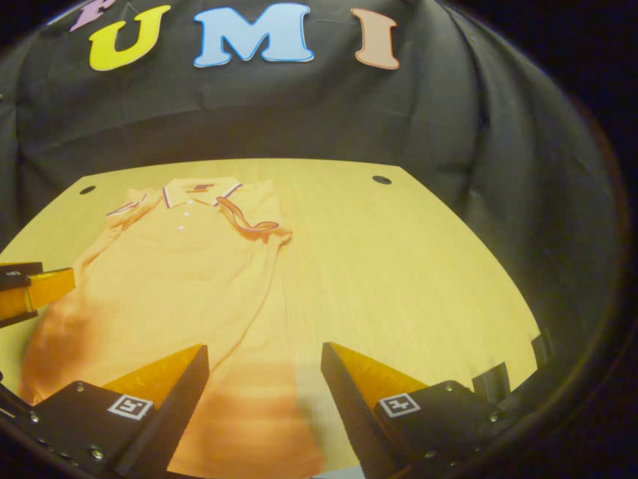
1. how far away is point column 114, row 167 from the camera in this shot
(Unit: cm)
54.8 centimeters
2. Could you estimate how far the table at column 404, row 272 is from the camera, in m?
0.337 meters
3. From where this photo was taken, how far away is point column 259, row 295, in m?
0.264 meters
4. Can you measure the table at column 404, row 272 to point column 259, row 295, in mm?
212 millimeters
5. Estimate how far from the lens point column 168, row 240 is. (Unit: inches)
12.1 inches
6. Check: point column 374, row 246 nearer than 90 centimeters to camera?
yes
